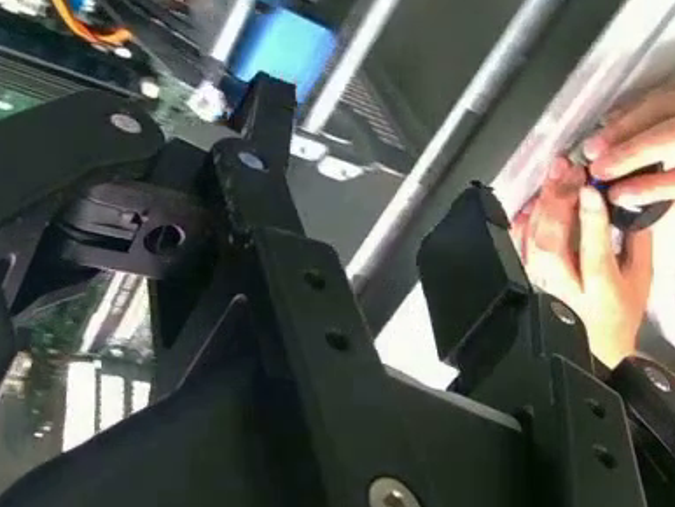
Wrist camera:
**Question:** Estimate how far the point at (607, 235) lies from the point at (420, 201) in the physical scene.
**Answer:** 25.0 cm

**Question:** Does the point at (670, 296) or the point at (270, 317) sit farther from the camera?
**Answer:** The point at (670, 296)

**Question:** Please report the distance between the lens and the point at (420, 201).
**Answer:** 25.0 cm

**Question:** Estimate how far from the lens the point at (570, 125) is.
**Answer:** 46.8 cm

**Question:** Distance of the point at (570, 125) relative to the point at (95, 200)?
**Answer:** 42.7 cm

**Question:** Estimate the distance between the camera and the point at (95, 200).
**Answer:** 9.5 cm

